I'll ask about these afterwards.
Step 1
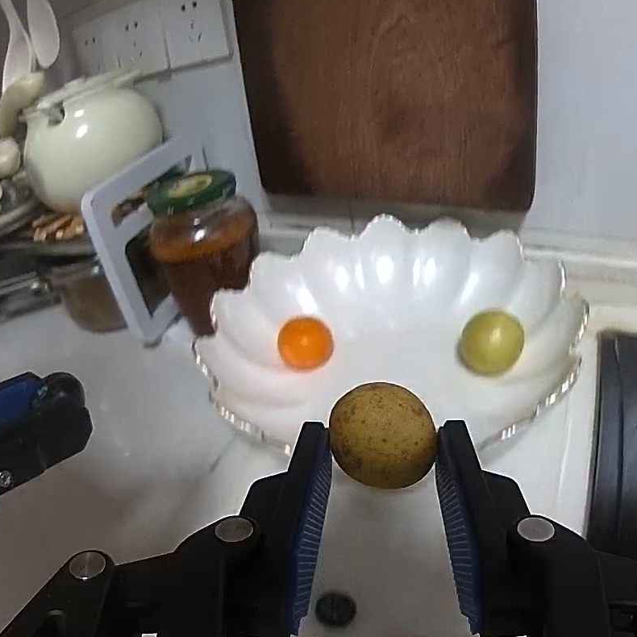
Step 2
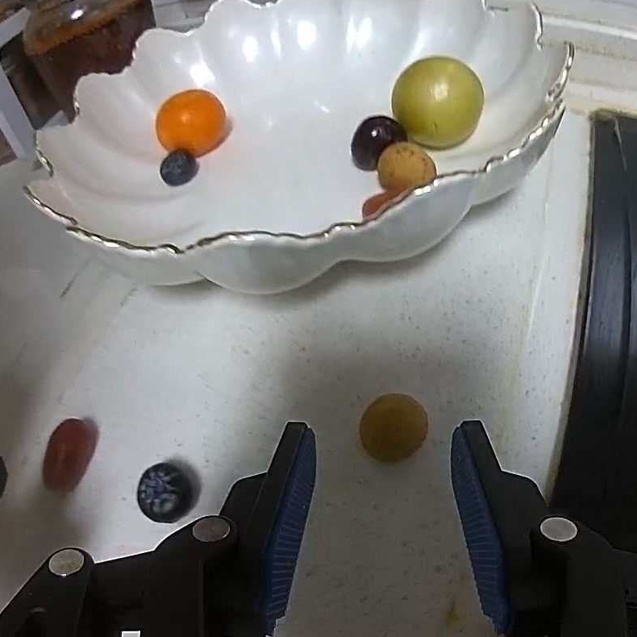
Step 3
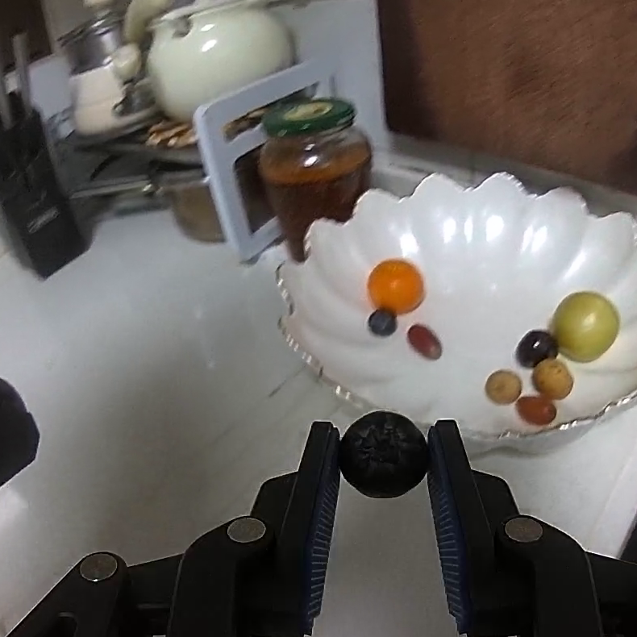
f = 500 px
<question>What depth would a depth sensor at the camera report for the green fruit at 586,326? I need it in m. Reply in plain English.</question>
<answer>The depth is 0.310m.</answer>
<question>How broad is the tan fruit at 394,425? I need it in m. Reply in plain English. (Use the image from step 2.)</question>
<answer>About 0.024m across.</answer>
